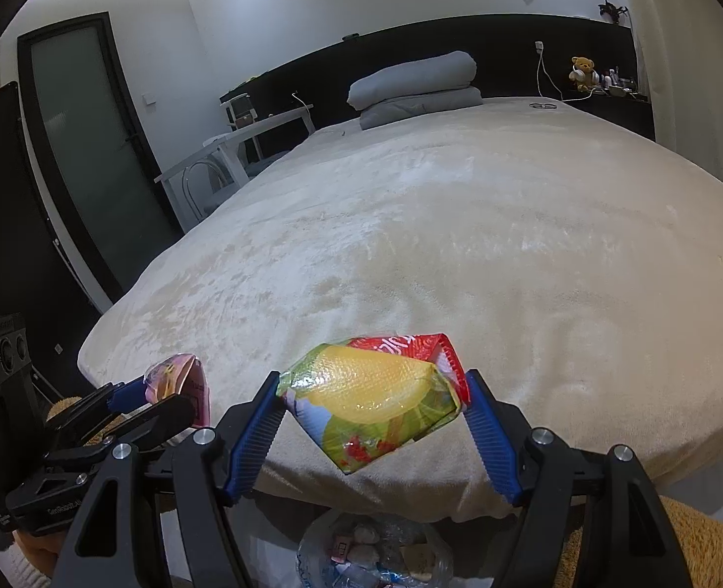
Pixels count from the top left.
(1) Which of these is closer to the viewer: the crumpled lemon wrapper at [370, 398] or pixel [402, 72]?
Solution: Going with the crumpled lemon wrapper at [370, 398].
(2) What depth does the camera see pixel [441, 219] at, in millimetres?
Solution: Maybe 378mm.
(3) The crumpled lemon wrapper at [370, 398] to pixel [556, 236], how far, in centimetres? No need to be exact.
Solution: About 31cm.
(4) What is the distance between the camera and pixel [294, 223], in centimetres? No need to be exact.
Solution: Somewhere near 50cm.
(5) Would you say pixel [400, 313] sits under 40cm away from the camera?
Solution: Yes
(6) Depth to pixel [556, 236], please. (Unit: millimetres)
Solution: Depth: 295mm.
